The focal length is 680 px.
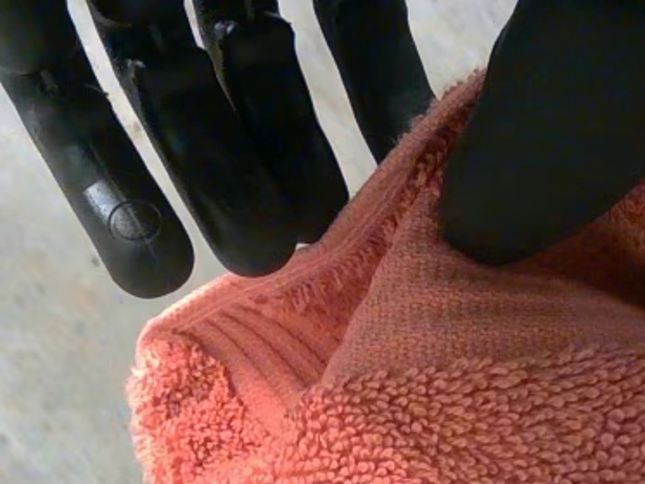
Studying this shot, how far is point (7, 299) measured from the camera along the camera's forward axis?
0.692 m

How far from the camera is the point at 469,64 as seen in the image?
2.230 ft

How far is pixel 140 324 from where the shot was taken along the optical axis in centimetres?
66.6

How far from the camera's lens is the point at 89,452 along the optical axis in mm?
646

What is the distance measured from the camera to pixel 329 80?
0.699 meters

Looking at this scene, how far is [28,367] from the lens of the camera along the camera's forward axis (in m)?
0.673

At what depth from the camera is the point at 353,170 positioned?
0.674m

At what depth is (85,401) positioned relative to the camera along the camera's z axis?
0.657 m

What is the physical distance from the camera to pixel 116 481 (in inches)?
25.06
